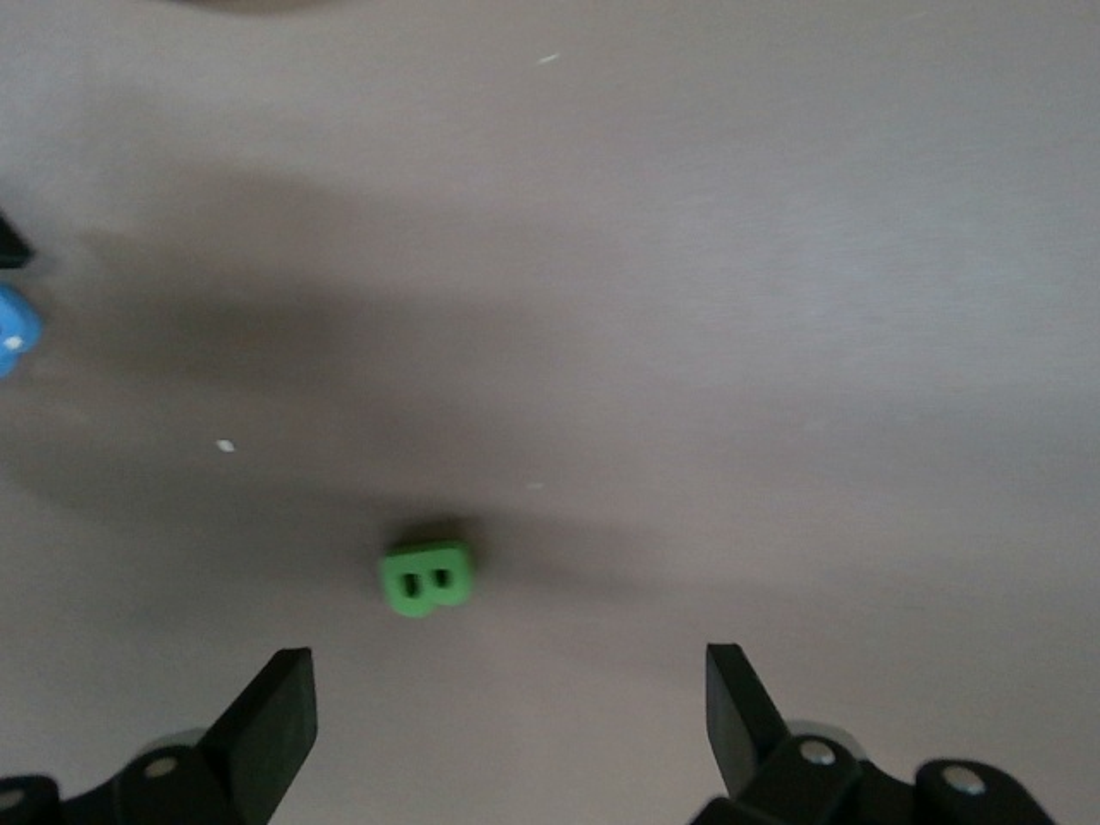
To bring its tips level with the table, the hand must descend 8.5 centimetres.
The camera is 23.5 centimetres above the table.
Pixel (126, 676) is 0.0 centimetres above the table.
